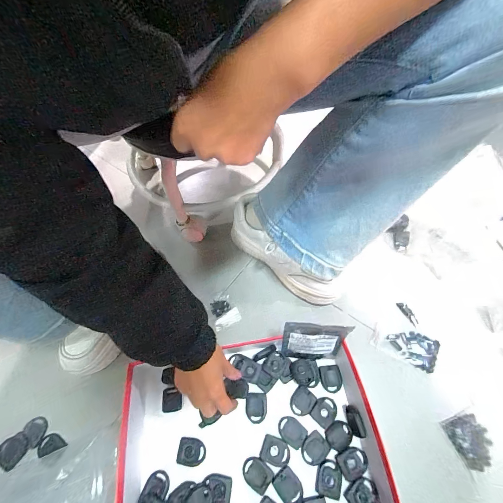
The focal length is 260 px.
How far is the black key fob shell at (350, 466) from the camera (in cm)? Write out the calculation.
Edge pixels: (346, 449), (360, 477)
Real size: about 4.3 cm
Size in the image = sqrt((360 - 346)^2 + (477 - 449)^2) = 31 px
Depth = focal length * real size / size in the image = 260 * 4.3 / 31 = 36.1 cm
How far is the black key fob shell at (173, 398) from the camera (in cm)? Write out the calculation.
Edge pixels: (172, 387), (172, 412)
Real size: about 3.9 cm
Size in the image = 412 - 387 = 25 px
Depth = focal length * real size / size in the image = 260 * 3.9 / 25 = 40.6 cm
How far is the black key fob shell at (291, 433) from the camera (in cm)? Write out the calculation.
Edge pixels: (279, 421), (304, 441)
Real size: about 4.6 cm
Size in the image = sqrt((304 - 279)^2 + (441 - 421)^2) = 32 px
Depth = focal length * real size / size in the image = 260 * 4.6 / 32 = 37.4 cm
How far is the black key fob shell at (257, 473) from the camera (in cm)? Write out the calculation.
Edge pixels: (244, 462), (269, 485)
Real size: about 4.5 cm
Size in the image = sqrt((269 - 244)^2 + (485 - 462)^2) = 34 px
Depth = focal length * real size / size in the image = 260 * 4.5 / 34 = 34.4 cm
